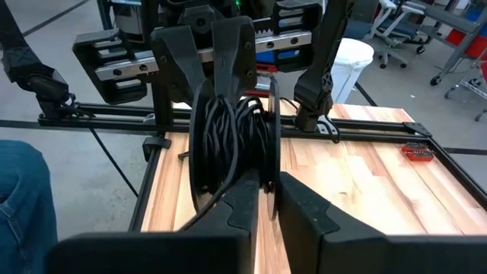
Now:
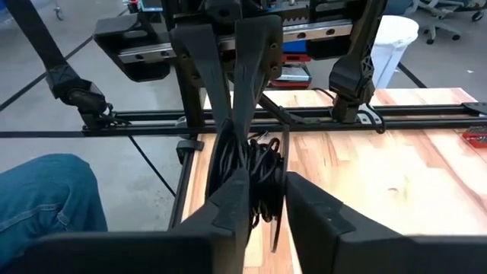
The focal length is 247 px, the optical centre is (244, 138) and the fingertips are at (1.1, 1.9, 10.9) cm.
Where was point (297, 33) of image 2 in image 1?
[266, 42]
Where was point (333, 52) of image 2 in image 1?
[298, 65]
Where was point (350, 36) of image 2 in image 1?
[312, 47]
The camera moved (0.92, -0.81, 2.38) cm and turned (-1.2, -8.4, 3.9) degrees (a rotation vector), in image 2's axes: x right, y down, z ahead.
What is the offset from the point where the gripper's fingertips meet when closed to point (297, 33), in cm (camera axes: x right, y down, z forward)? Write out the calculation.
Match in image 1: (266, 42)
Lens distortion: small
Corrected for the turn = (266, 42) rotated by (1.2, 8.4, -3.9) degrees = (297, 31)
Parallax in y = 31 - 33 = -2 px, too small to triangulate
Depth ≈ 16.3 cm
Right of the camera = (x - centre x) * depth / focal length = (297 - 244) * 16.3 / 247 = 3.5 cm
Down from the camera = (y - centre y) * depth / focal length = (33 - 138) * 16.3 / 247 = -6.9 cm
Offset = (right, down, depth) - fingertips = (3.5, -6.9, 16.3) - (1.1, 1.9, 10.9) = (2.4, -8.8, 5.4) cm
Would the fingertips close on that exact spot? no
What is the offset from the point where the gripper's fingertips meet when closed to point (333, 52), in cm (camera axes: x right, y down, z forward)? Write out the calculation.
Match in image 1: (298, 65)
Lens distortion: small
Corrected for the turn = (298, 65) rotated by (1.2, 8.4, -3.9) degrees = (332, 51)
Parallax in x = 332 - 333 = -1 px, too small to triangulate
Depth ≈ 18.2 cm
Right of the camera = (x - centre x) * depth / focal length = (333 - 244) * 18.2 / 247 = 6.6 cm
Down from the camera = (y - centre y) * depth / focal length = (52 - 138) * 18.2 / 247 = -6.3 cm
Offset = (right, down, depth) - fingertips = (6.6, -6.3, 18.2) - (1.1, 1.9, 10.9) = (5.5, -8.2, 7.3) cm
Would the fingertips close on that exact spot? no
